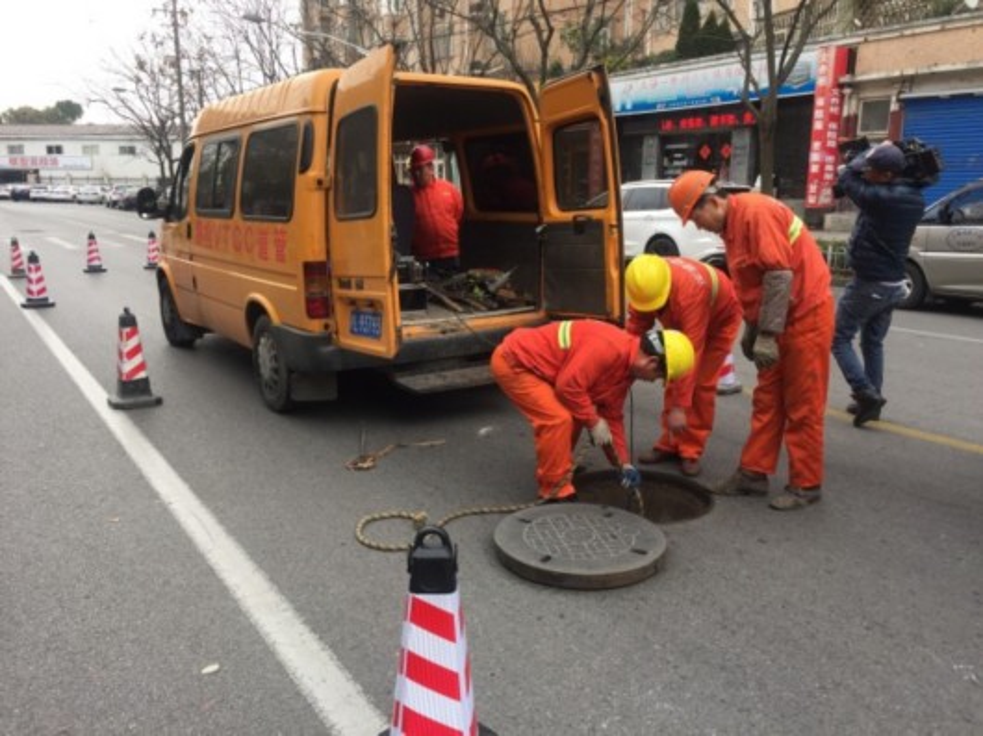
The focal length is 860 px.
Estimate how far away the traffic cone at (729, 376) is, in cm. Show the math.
Endpoints: (727, 354), (732, 394)
Actual size: about 31.6 cm
Size in the image = sqrt((732 - 727)^2 + (394 - 354)^2) = 40 px
Distance = focal length * actual size / size in the image = 860 * 31.6 / 40 = 679.4 cm
